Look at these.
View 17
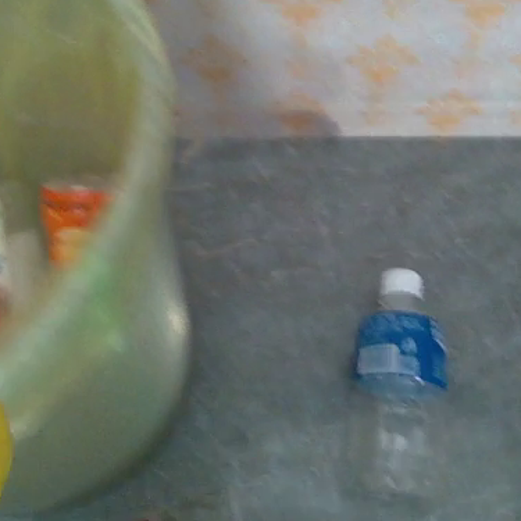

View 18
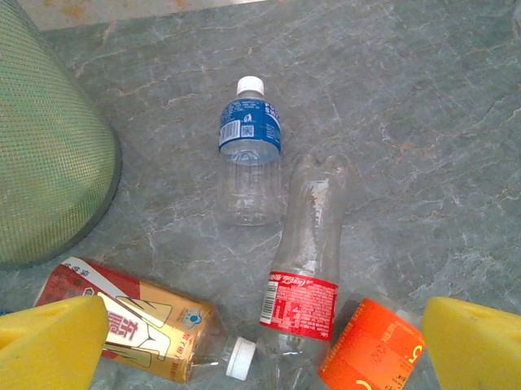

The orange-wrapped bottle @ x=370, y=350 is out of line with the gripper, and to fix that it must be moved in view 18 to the left.
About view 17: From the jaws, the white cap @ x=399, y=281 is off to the right as seen in the photo.
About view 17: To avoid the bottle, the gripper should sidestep left.
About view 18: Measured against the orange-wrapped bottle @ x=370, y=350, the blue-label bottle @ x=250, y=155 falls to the left in the image.
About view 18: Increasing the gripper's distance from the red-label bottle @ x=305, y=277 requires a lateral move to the left.
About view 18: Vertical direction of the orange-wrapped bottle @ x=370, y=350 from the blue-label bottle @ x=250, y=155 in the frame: down
